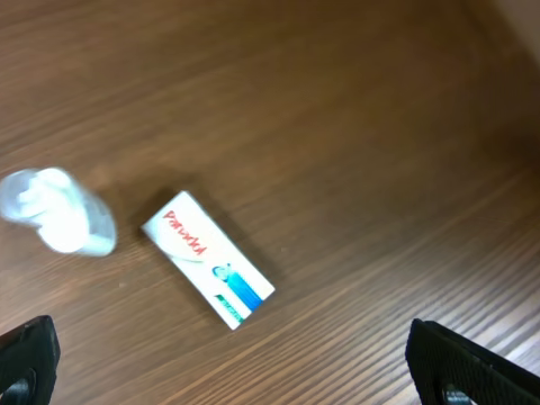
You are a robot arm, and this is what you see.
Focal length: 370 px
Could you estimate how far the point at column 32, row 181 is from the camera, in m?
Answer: 0.199
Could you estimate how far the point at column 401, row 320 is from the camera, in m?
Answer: 0.363
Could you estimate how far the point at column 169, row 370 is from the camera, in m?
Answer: 0.316
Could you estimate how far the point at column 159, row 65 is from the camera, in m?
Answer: 0.371
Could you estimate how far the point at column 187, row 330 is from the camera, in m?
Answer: 0.326
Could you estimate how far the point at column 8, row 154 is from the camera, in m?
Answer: 0.327
